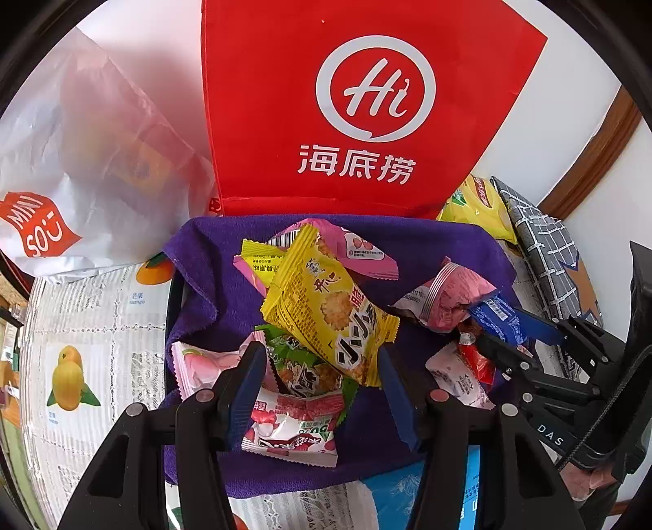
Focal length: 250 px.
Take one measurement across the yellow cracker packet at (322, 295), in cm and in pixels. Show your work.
Actual size ~ 7.9 cm
Endpoints: (279, 266), (389, 341)
Apparent size = sqrt((389 - 279)**2 + (341 - 266)**2) = 133 px
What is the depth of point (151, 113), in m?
0.133
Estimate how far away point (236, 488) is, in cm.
10.6
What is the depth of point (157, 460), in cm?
5.1
